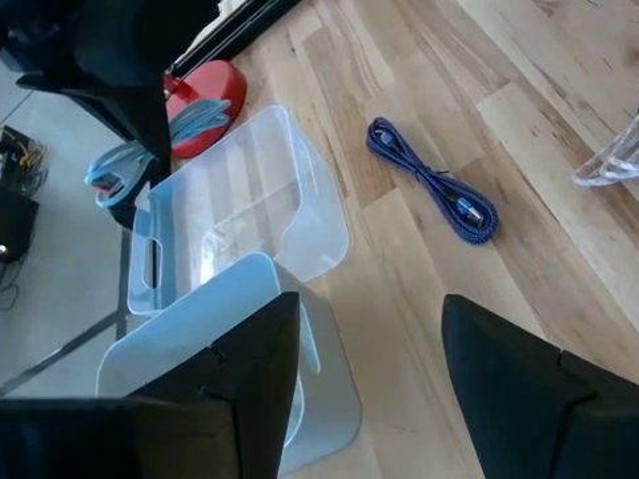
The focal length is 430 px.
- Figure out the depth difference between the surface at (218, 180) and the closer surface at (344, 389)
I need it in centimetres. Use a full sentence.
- The front-to-back separation from the surface at (344, 389) back to the surface at (218, 180) is 24.0 cm.
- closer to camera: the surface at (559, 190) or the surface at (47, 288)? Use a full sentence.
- Between the surface at (559, 190) and the surface at (47, 288), the one that comes first in depth is the surface at (559, 190).
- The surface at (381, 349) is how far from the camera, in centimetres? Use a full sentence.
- From where the picture was taken, the surface at (381, 349) is about 32.0 cm away.
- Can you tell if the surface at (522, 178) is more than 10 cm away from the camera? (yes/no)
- Yes
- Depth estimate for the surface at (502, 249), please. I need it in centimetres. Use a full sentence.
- Looking through the camera, the surface at (502, 249) is about 29.7 cm away.
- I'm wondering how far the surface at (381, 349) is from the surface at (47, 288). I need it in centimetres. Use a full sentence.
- The segment joining the surface at (47, 288) and the surface at (381, 349) has a length of 315.3 cm.
